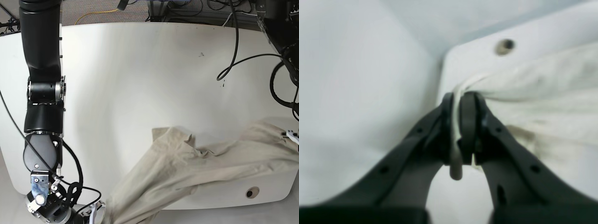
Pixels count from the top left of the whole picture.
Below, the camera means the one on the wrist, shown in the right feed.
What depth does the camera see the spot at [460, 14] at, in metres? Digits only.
0.477
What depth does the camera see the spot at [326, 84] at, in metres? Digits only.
0.359
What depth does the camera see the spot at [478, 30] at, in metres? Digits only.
0.526
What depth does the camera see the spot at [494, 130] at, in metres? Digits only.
0.083
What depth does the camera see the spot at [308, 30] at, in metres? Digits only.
0.342
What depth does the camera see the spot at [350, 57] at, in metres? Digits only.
0.399
